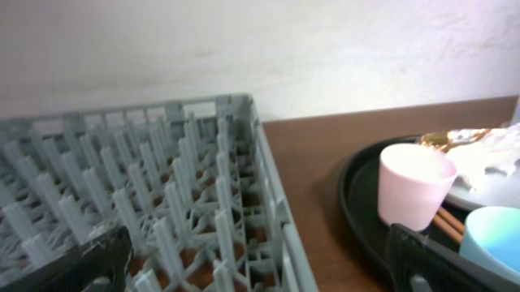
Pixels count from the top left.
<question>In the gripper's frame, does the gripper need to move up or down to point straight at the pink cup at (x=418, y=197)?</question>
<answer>Go down.</answer>
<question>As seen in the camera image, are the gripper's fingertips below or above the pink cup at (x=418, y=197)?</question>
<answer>The gripper's fingertips appear below the pink cup at (x=418, y=197) in the camera image.</answer>
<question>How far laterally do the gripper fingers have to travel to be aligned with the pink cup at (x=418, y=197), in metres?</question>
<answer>About 0.165 m right.</answer>
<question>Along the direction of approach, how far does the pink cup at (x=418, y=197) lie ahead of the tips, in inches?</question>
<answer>About 6.0 in.</answer>
